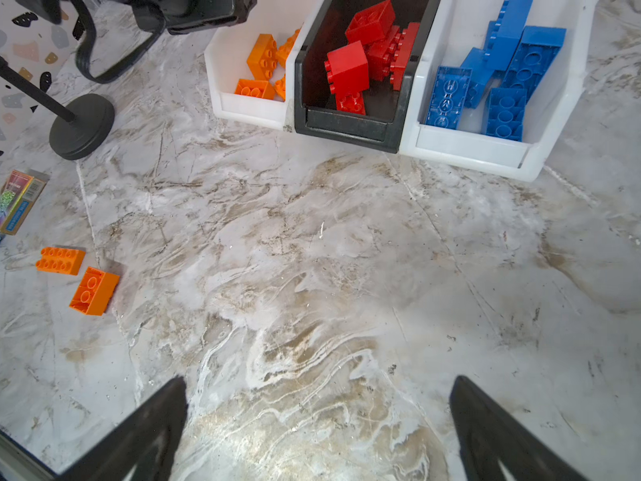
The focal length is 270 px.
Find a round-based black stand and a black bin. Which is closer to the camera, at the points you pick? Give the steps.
Round-based black stand: at (77, 137), depth ≈ 42.5 cm
Black bin: at (374, 131), depth ≈ 27.6 cm
Compare the depths: 27.6 < 42.5
Closer to the camera: black bin
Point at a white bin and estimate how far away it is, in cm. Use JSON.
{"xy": [462, 147], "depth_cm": 24.8}
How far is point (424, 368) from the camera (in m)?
0.24
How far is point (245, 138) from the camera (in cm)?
36.6
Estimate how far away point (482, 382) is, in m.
0.22
